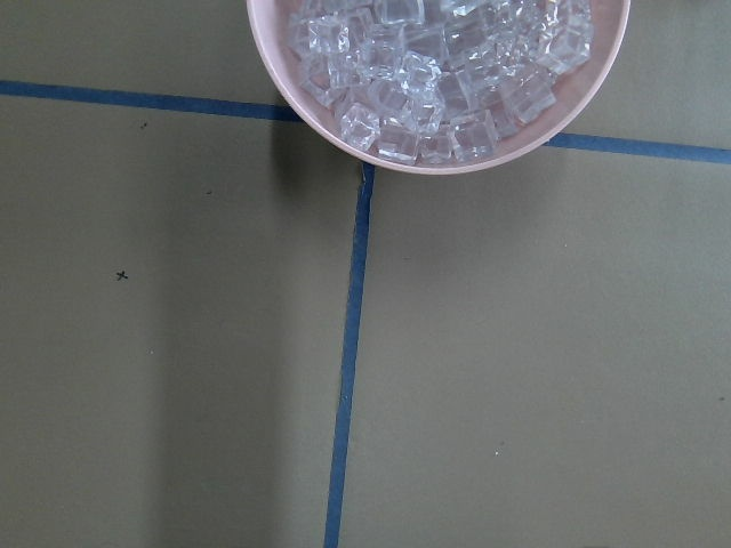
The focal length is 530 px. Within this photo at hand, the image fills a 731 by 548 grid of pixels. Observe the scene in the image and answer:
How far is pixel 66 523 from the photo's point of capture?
384 mm

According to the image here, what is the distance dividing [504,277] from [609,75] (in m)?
0.160

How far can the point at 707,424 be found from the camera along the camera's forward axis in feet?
1.255

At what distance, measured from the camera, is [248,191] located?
0.375 meters

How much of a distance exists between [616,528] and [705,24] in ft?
1.204

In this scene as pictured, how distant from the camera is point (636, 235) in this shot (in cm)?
37.7

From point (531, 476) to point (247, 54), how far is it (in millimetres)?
364

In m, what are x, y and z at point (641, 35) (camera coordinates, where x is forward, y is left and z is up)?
(0.371, -0.193, 0.167)

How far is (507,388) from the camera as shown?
1.250 ft

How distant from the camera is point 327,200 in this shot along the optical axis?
0.375 metres

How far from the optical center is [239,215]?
1.231ft

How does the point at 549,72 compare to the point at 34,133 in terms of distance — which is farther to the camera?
the point at 34,133

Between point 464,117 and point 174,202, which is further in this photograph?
point 174,202

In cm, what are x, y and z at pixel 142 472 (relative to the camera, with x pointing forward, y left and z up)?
(38.3, 16.3, -14.5)

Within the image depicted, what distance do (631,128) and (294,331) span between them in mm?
280

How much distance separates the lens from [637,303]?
14.91 inches

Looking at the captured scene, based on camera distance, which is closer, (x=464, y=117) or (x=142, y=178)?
(x=464, y=117)
